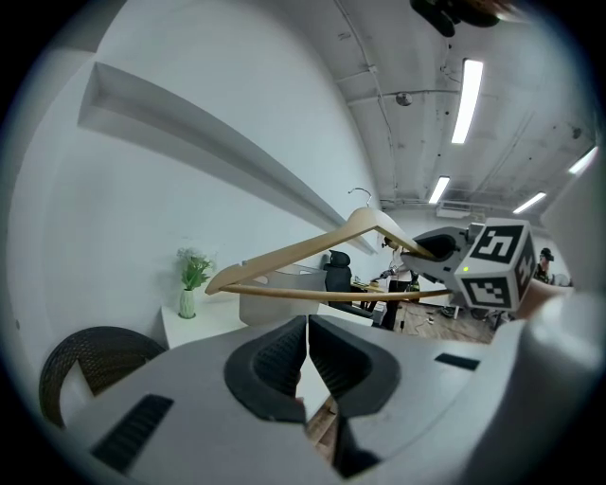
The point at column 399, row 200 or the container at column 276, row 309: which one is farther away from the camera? My answer is the point at column 399, row 200.
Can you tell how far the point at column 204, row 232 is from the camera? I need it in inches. About 21.6in from the camera.
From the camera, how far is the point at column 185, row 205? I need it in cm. Around 46.5cm.
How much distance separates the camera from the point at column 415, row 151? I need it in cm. 214.4cm or so.
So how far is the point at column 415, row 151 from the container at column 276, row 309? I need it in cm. Somewhere around 354.8cm.
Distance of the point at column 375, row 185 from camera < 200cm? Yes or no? no
